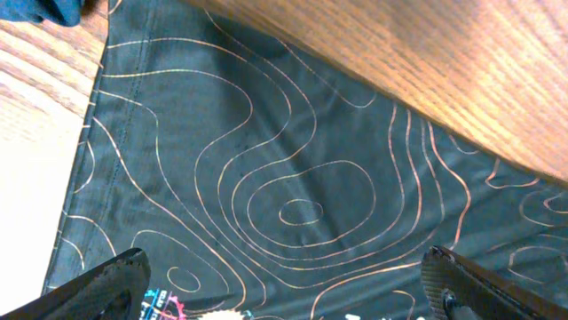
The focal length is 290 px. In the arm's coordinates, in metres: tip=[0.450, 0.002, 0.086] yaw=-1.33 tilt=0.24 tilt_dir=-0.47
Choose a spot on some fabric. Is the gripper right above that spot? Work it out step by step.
Fabric: pixel (285, 187)
Going straight down, the gripper lands at: (261, 172)
Gap right in the picture ≈ 0.015 m
Gap up in the picture ≈ -0.011 m
Picture right, in the arm's axes = (cos(yaw), sin(yaw)) = (cos(-1.33), sin(-1.33)) = (0.238, -0.971)
Picture up, in the arm's axes = (-sin(yaw), cos(yaw)) = (0.971, 0.238)
Move = gap right * picture right + gap up * picture up = 0.015 * (0.238, -0.971) + (-0.011) * (0.971, 0.238) = (-0.007, -0.017) m
Target = tip + move = (0.450, 0.002) + (-0.007, -0.017) = (0.443, -0.015) m
Distance to move = sqrt((-0.007)^2 + (-0.017)^2) = 0.018 m
Lined up (within 0.02 m)? 0.018 < 0.02, so yes
